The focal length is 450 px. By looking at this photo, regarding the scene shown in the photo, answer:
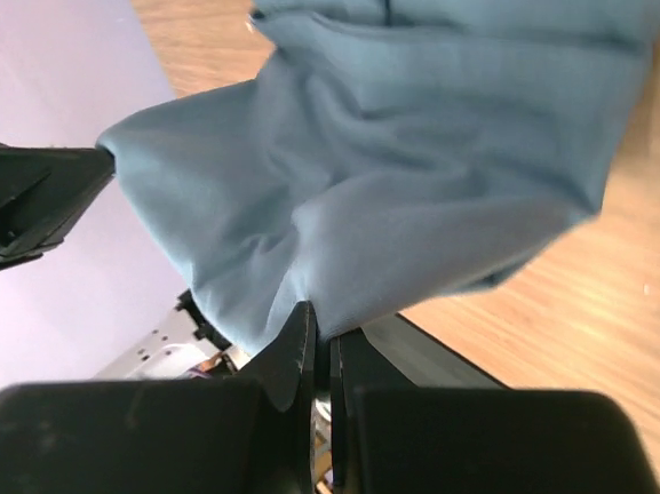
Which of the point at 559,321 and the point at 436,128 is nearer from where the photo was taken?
the point at 436,128

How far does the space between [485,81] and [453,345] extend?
0.247 meters

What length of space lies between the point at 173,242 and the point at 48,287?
61.5 centimetres

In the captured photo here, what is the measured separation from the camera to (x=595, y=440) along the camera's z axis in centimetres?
3.1

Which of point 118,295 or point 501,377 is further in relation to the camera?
point 118,295

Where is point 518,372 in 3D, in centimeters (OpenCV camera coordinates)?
(13.5, 9.0, 31.7)

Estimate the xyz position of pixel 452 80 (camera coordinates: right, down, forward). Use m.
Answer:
(0.055, -0.074, 0.200)

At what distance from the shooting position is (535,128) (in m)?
0.179

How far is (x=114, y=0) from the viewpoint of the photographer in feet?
2.053

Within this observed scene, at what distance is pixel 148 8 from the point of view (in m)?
0.545

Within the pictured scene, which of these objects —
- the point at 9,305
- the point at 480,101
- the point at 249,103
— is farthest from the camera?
the point at 9,305

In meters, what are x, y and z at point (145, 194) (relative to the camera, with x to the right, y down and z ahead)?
(-0.105, -0.030, 0.255)

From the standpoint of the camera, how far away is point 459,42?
189 millimetres

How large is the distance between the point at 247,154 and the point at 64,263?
60.6 centimetres

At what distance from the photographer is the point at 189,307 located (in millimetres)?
542

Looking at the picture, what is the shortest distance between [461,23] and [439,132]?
0.151ft

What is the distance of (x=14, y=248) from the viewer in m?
0.263

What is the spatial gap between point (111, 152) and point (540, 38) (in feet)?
0.787

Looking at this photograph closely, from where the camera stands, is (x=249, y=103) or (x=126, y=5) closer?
(x=249, y=103)

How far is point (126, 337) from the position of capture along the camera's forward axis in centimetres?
83.2

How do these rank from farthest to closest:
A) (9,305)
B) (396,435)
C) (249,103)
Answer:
1. (9,305)
2. (249,103)
3. (396,435)

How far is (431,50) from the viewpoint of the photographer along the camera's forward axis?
0.200m

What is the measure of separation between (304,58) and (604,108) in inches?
7.20
